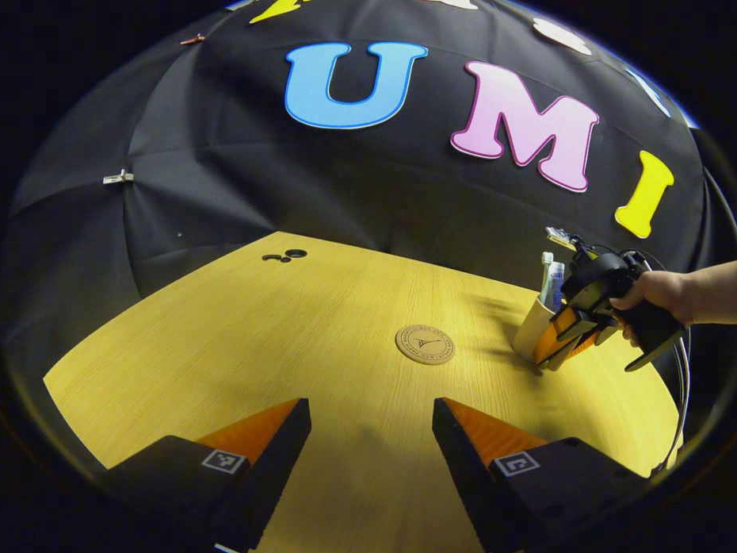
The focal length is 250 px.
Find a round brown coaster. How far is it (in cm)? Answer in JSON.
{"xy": [425, 345], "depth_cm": 33.4}
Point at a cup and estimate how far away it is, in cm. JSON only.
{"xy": [528, 326], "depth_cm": 33.4}
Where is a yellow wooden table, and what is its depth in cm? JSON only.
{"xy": [280, 334], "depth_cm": 30.6}
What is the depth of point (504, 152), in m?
0.419
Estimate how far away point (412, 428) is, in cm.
21.3
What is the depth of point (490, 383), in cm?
27.8
